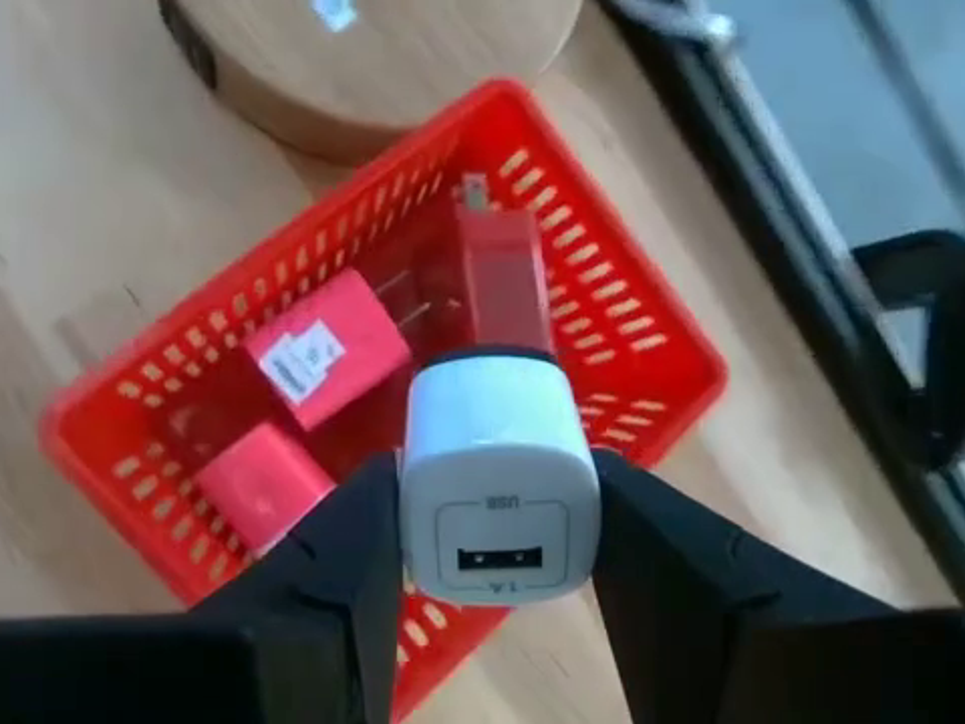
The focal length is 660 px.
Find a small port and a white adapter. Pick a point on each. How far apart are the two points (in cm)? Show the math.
Small port: pixel (472, 557), depth ≈ 9.5 cm
White adapter: pixel (498, 483), depth ≈ 9.1 cm
Gap across the image ≈ 1.2 cm
Depth gap = 9.5 - 9.1 = 0.4 cm
Distance = sqrt(gap across the image^2 + depth gap^2) = sqrt(1.2^2 + 0.4^2) = 1.3 cm
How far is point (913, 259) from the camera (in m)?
0.279
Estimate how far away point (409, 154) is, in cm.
17.0
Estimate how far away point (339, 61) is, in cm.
19.4
